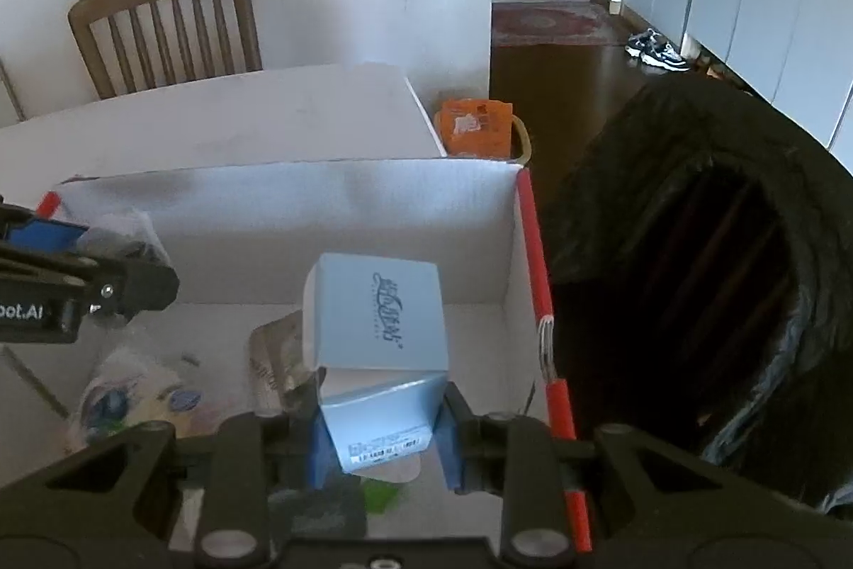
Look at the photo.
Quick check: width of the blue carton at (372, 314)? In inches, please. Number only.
1.1
